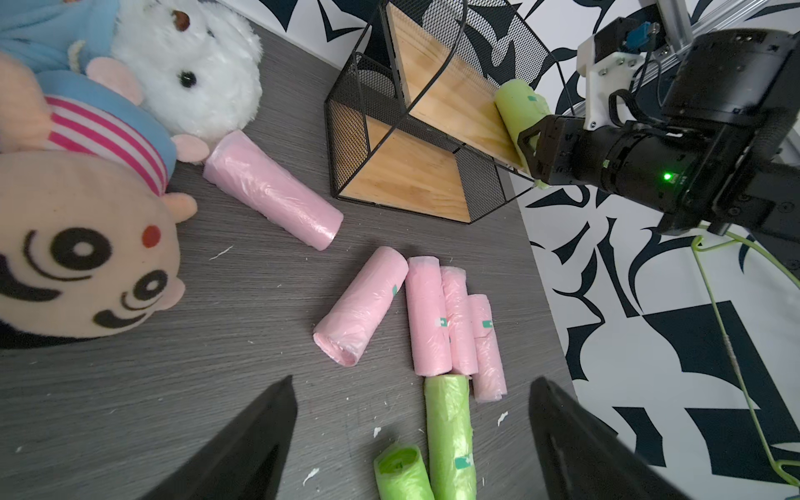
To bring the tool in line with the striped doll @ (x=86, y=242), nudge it left.
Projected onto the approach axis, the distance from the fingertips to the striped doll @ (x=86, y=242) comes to 7 cm.
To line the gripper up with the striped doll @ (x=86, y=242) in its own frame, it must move 2 cm up.
